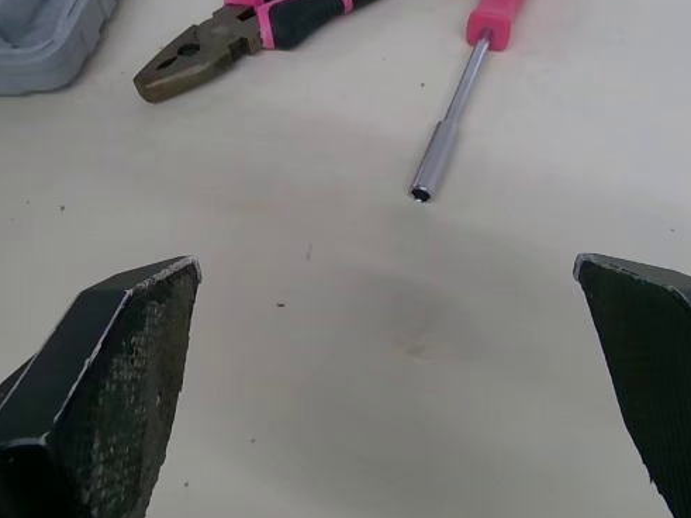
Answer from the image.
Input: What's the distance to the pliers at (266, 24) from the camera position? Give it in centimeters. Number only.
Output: 24.0
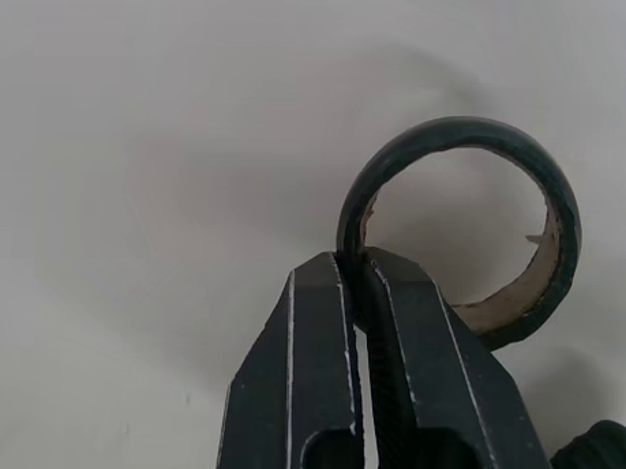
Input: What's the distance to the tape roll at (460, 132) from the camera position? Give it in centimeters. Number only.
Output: 8.5
